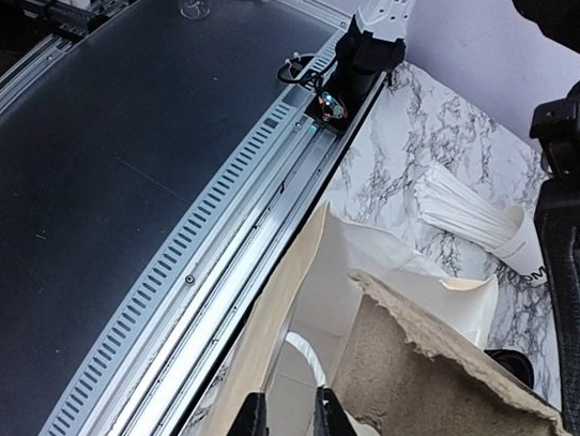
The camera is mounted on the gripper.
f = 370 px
(1) Which is the closer of the two, point (x=118, y=265) or point (x=171, y=6)?
Solution: Point (x=118, y=265) is closer to the camera.
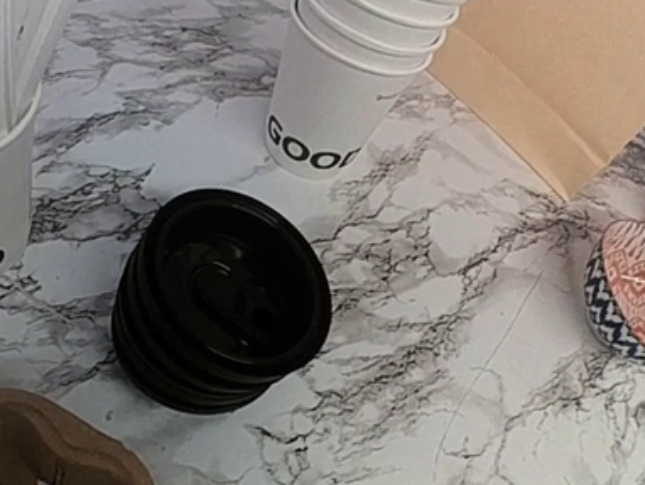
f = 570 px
(2) Which is the closer of the two, point (x=355, y=391) or point (x=222, y=294)?
Solution: Point (x=222, y=294) is closer to the camera.
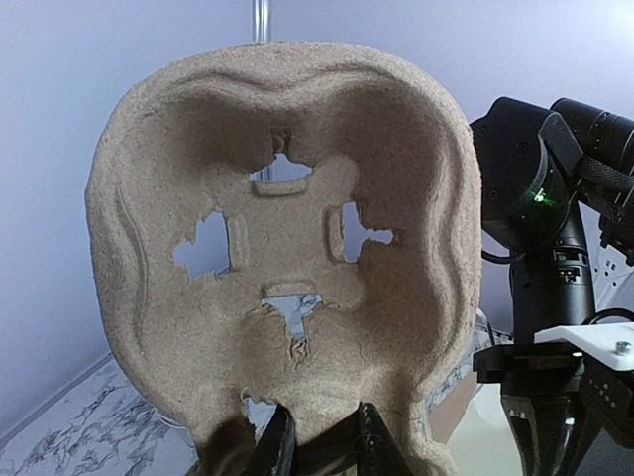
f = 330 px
(3) Which is the closer of the two, point (x=579, y=321) or point (x=92, y=70)?
Solution: Point (x=579, y=321) is closer to the camera.
